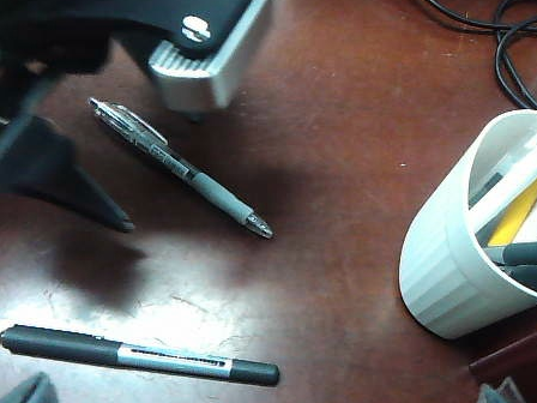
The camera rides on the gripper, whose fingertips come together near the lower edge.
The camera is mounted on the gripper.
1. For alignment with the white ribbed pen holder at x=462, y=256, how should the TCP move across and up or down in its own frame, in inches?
2.8 inches to the right and 2.6 inches down
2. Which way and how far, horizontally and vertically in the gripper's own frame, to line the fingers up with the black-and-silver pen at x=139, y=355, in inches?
3.2 inches to the left and 5.4 inches down
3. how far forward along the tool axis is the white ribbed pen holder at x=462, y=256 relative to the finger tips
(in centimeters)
roughly 12.1 centimeters
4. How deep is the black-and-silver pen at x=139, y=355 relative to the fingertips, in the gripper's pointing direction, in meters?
roughly 0.125 meters
